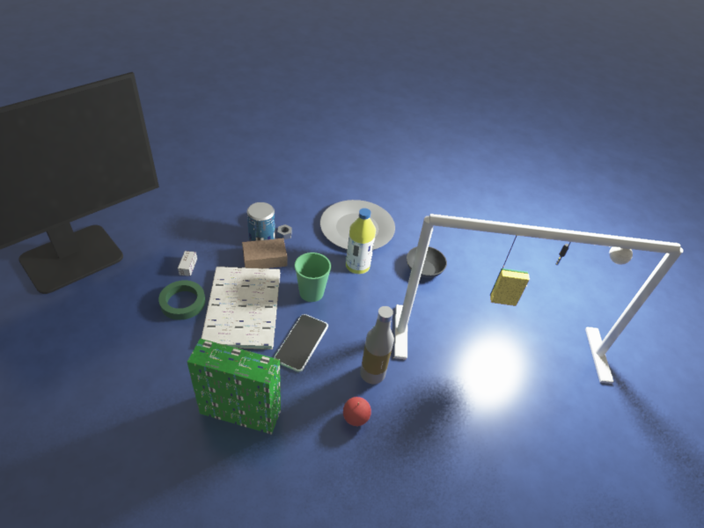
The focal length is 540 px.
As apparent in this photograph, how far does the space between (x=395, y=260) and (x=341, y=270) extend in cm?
16.3

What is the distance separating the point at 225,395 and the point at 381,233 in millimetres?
710

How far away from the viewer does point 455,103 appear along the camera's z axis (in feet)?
7.073

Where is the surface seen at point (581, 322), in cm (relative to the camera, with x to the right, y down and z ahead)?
(60.7, 15.5, 141.9)

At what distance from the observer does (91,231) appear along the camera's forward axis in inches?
58.33

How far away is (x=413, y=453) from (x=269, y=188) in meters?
0.932

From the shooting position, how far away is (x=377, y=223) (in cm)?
161.2

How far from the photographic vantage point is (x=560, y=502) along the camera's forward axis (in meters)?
1.087

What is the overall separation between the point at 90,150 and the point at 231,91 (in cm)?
90.7

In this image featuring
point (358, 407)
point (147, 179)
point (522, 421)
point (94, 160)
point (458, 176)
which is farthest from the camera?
point (458, 176)

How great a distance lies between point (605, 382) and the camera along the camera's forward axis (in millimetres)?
1289

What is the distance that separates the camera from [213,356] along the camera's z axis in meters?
1.017

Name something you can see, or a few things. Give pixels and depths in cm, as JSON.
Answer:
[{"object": "box", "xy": [236, 385], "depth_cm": 101.9}, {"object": "cup", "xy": [311, 269], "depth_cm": 139.5}, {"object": "bowl", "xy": [431, 262], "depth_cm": 151.7}]

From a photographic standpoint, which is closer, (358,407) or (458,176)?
(358,407)

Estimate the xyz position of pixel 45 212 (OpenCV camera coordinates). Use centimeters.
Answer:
(-73.5, -12.3, 128.4)

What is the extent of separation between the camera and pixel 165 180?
5.484 ft

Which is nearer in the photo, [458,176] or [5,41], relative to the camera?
[458,176]

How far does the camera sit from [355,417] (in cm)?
112.6
